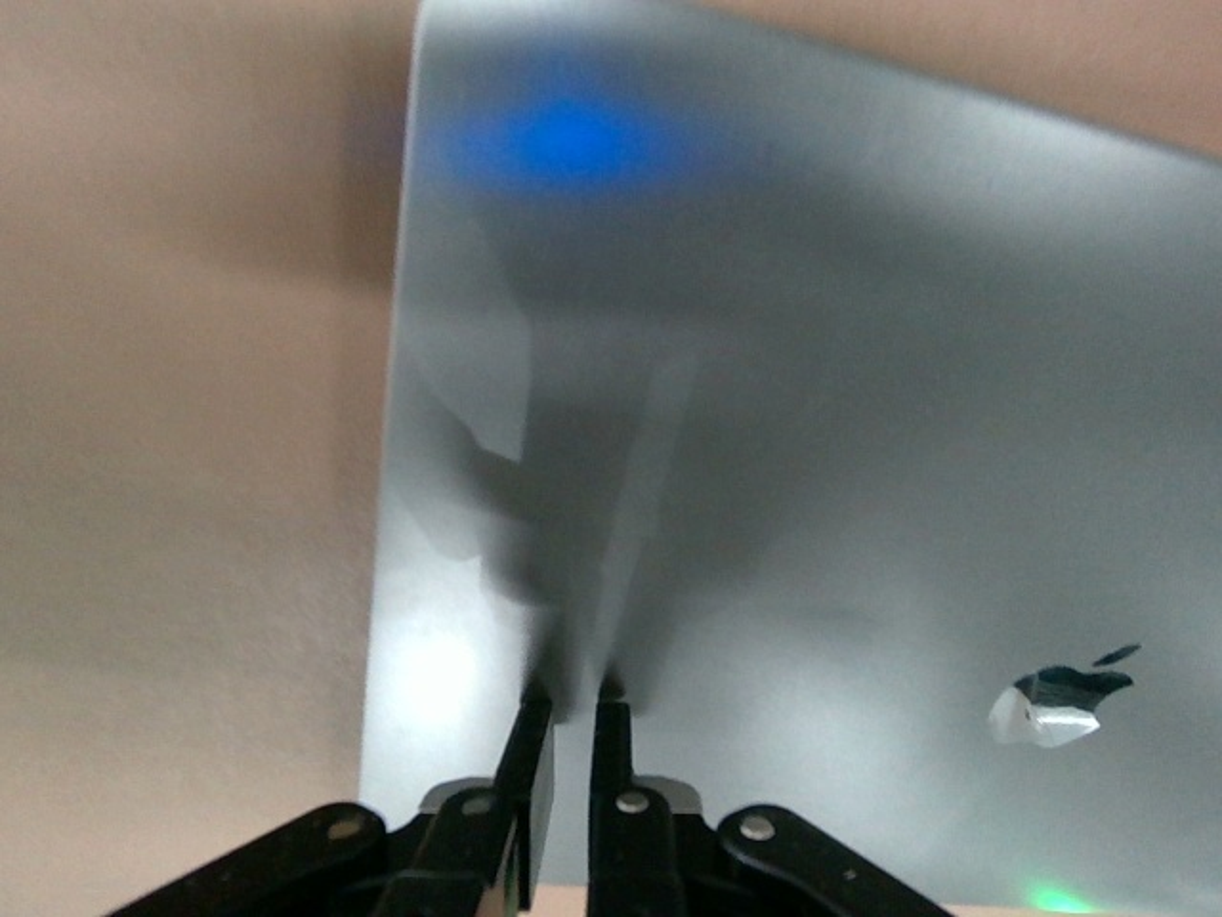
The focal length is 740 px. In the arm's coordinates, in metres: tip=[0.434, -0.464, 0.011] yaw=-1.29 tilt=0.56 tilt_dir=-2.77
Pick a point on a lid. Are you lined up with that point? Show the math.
Lid: at (802, 423)
Spot straight below the gripper: (569, 715)
Error right in the image ≈ 0.045 m
Error up in the image ≈ 0.077 m
Image right, in the arm's axes = (cos(yaw), sin(yaw)) = (cos(-1.29), sin(-1.29)) = (0.277, -0.961)
Image up, in the arm's axes = (-sin(yaw), cos(yaw)) = (0.961, 0.277)
Move = error right · image right + error up · image up = 0.045 · (0.277, -0.961) + 0.077 · (0.961, 0.277) = (0.086, -0.022) m
New position = tip + move = (0.434, -0.464) + (0.086, -0.022) = (0.520, -0.486) m
Distance to move = √(0.086² + (-0.022)²) = 0.089 m
Lined up (within 0.02 m)? 0.089 ≥ 0.02, so no
